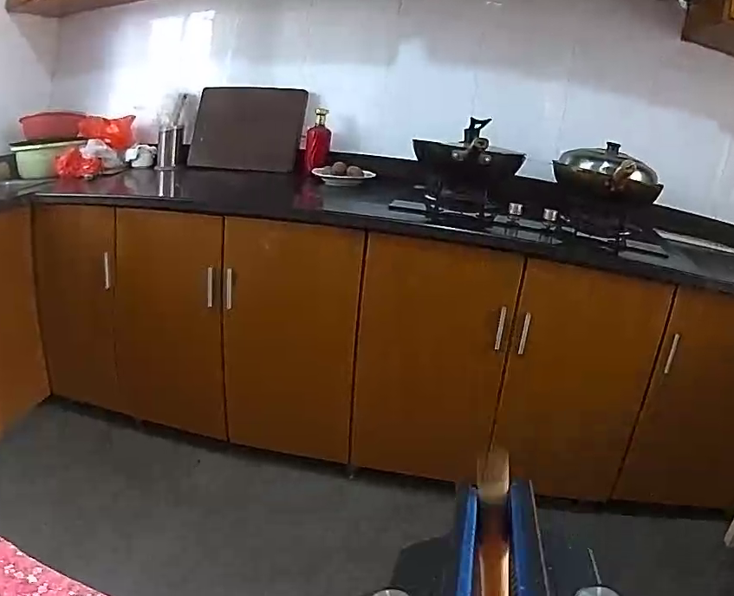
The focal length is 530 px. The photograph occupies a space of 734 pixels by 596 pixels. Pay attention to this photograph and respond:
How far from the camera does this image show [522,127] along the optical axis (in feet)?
5.46

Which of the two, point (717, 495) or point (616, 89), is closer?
point (717, 495)

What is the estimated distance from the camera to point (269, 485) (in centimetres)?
145.1

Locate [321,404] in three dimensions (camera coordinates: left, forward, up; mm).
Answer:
(131, 1454, -289)

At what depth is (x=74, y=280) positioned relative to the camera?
153.6cm

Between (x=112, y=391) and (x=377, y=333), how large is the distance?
0.96 meters

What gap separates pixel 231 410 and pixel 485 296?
0.81 m

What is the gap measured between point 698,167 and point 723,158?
0.11 metres

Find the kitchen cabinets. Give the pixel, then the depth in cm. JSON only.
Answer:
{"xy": [409, 337], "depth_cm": 133.4}

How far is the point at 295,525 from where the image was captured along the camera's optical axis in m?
1.30

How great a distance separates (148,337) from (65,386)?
504mm

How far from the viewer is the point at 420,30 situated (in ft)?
5.43

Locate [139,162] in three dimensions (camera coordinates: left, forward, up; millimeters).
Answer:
(895, 1887, 527)

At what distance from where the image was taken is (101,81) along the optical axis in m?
1.98

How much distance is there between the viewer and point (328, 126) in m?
1.81

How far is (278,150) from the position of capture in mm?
1798

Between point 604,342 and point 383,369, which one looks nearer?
point 604,342

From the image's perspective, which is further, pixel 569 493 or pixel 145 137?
pixel 145 137
